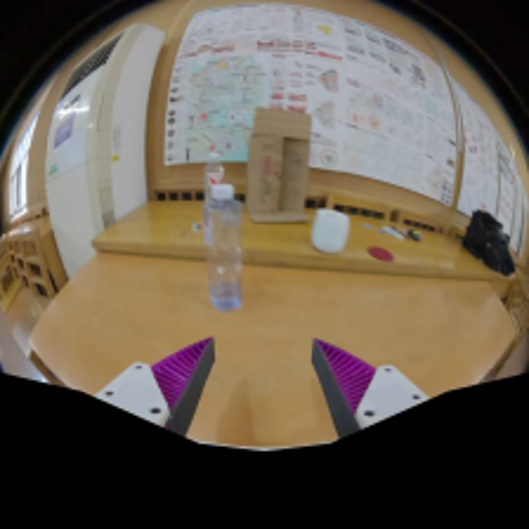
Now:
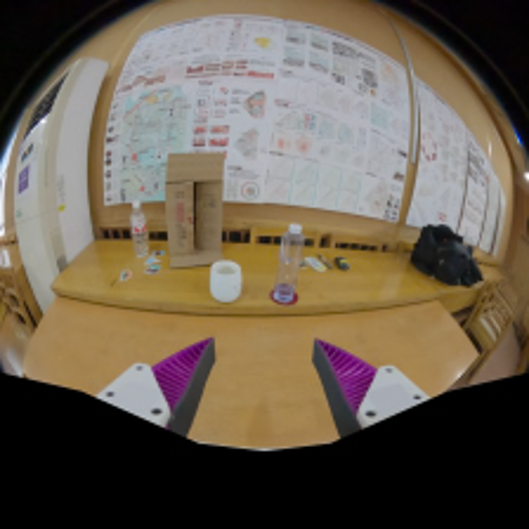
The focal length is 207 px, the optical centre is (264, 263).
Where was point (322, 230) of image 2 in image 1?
[391, 205]
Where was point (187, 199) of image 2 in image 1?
[275, 153]
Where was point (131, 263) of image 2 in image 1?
[202, 218]
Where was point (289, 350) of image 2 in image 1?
[395, 304]
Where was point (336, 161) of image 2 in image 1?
[402, 141]
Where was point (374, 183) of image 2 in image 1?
[432, 165]
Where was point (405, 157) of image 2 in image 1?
[453, 145]
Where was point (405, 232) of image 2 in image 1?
[456, 217]
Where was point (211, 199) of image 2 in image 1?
[297, 158]
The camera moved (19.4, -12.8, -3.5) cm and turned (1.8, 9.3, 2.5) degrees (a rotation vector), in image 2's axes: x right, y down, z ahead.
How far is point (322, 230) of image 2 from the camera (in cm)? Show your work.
Same point in image 1: (391, 205)
Lens distortion: too large to triangulate
Estimated depth ≈ 103.5 cm
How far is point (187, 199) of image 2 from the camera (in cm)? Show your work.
Same point in image 1: (275, 153)
Lens distortion: too large to triangulate
Estimated depth ≈ 68.6 cm
